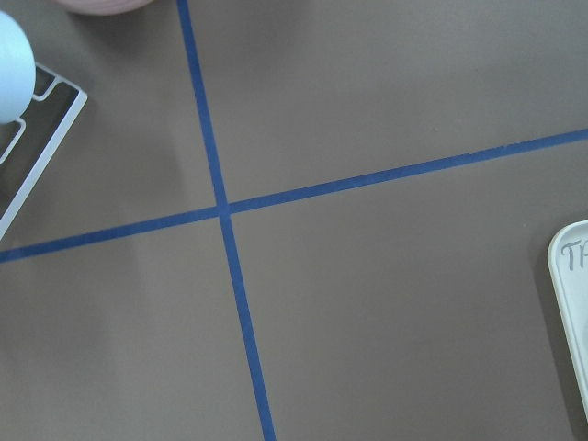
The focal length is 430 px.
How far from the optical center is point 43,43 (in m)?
0.390

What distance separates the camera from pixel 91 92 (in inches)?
15.30

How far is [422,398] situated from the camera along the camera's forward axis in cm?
38.3

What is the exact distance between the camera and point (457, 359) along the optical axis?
0.387 m

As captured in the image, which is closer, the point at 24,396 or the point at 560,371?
the point at 24,396

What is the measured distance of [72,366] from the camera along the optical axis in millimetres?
370

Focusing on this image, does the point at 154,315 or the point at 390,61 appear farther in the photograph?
the point at 390,61

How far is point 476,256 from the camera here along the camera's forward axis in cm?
39.5

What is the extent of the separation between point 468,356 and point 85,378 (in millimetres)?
339

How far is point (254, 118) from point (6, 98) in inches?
7.52

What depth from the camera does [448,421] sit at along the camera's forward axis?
382mm

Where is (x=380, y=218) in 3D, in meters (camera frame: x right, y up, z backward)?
(0.079, 0.004, -0.393)

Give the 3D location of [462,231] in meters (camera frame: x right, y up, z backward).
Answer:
(0.156, -0.007, -0.396)

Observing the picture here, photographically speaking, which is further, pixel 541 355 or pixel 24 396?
pixel 541 355

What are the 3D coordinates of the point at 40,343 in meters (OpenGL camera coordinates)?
(-0.220, -0.105, -0.371)

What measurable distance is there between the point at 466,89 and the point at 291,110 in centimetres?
16.7

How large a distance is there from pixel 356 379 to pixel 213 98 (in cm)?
28.6

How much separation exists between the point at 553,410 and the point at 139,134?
0.453 meters

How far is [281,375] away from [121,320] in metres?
0.149

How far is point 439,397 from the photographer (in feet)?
1.258

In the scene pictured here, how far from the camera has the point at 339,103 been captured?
39.9 centimetres
